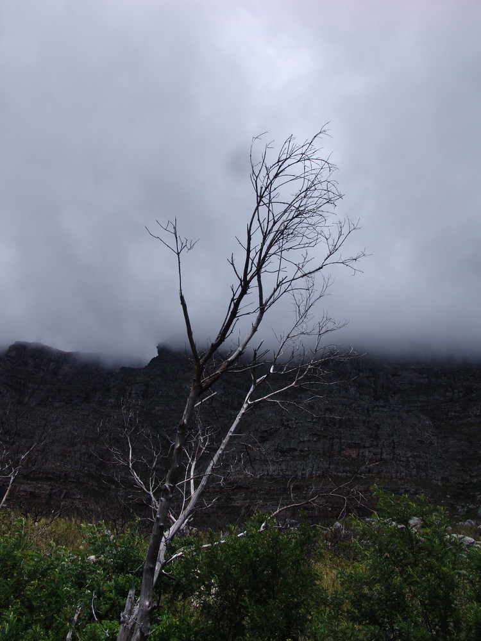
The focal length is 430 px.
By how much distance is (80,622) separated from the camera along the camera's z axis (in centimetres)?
473

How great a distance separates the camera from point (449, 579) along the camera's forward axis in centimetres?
411

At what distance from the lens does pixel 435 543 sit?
4.41m

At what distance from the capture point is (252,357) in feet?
16.5

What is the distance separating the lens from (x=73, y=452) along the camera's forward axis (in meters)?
58.9

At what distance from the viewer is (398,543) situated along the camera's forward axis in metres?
4.64

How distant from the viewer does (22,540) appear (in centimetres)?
594

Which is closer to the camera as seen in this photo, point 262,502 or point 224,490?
point 224,490

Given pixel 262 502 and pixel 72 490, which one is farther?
pixel 72 490

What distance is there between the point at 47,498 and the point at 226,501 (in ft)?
68.3

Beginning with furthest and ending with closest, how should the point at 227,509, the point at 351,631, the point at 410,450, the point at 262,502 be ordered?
the point at 410,450, the point at 227,509, the point at 262,502, the point at 351,631

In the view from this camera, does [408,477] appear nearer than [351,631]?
No

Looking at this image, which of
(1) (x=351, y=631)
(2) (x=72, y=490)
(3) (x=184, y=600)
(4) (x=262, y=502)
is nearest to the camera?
(1) (x=351, y=631)

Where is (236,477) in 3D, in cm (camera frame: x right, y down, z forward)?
(-5, 214, 584)

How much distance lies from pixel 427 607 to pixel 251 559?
175 centimetres

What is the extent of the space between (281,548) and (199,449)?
9.25 feet

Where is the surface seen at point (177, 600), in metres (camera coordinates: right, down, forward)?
(-0.75, 3.37, 5.17)

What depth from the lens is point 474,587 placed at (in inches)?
163

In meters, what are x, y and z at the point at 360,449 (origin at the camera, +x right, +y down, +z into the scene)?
(18.53, 19.91, 66.06)

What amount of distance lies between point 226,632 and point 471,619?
2284 millimetres

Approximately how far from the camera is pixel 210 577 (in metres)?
4.52

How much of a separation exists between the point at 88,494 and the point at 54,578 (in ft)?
163

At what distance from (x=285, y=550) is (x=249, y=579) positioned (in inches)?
18.2
